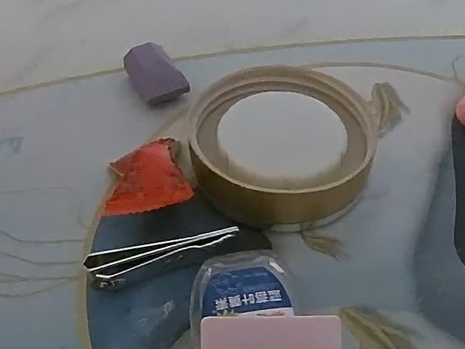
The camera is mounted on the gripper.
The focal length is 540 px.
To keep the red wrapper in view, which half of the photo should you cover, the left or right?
Right

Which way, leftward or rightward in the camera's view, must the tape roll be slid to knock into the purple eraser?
Leftward

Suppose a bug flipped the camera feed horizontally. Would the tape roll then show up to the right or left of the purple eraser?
Left

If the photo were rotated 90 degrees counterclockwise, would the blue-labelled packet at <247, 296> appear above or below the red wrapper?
Above

